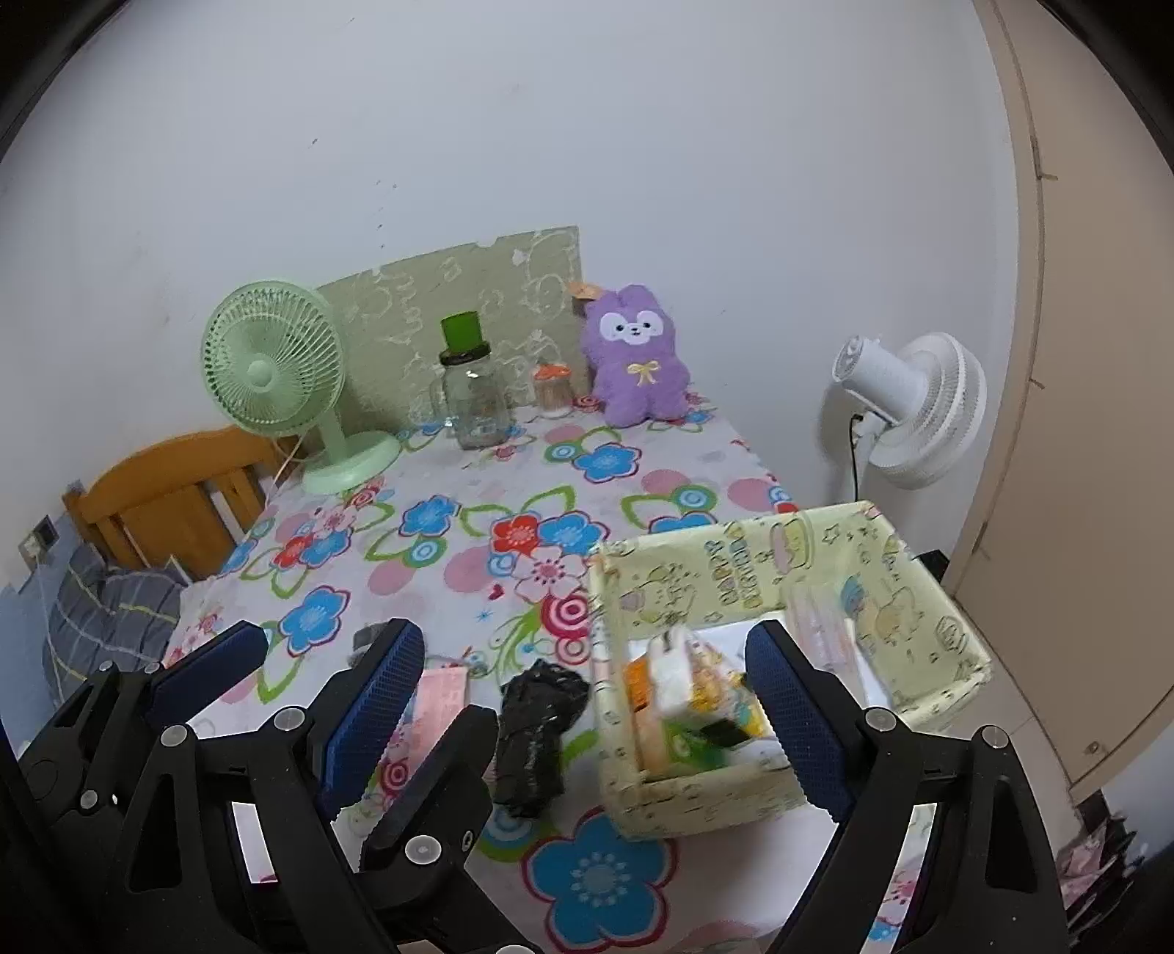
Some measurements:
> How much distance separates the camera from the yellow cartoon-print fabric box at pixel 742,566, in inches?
In camera coordinates, the yellow cartoon-print fabric box at pixel 742,566 has a depth of 11.1 in.
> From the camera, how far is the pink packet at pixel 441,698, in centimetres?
Seen from the camera, the pink packet at pixel 441,698 lies at a depth of 29.3 cm.
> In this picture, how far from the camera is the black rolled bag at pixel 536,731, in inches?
Seen from the camera, the black rolled bag at pixel 536,731 lies at a depth of 9.4 in.
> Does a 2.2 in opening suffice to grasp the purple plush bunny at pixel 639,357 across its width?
nope
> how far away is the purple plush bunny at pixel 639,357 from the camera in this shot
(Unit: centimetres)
From where the picture was taken, the purple plush bunny at pixel 639,357 is about 60.2 cm away.
